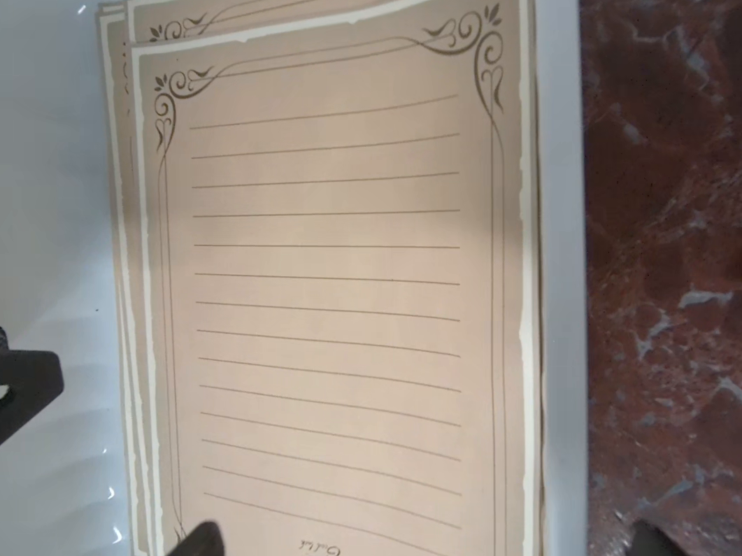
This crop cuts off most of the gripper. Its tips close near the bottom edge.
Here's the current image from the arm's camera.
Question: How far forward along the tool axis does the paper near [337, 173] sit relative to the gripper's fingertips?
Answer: 12.0cm

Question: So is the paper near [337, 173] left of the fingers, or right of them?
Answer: Left

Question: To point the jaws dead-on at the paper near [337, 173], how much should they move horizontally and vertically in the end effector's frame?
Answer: 3.5cm to the left; 3.8cm up

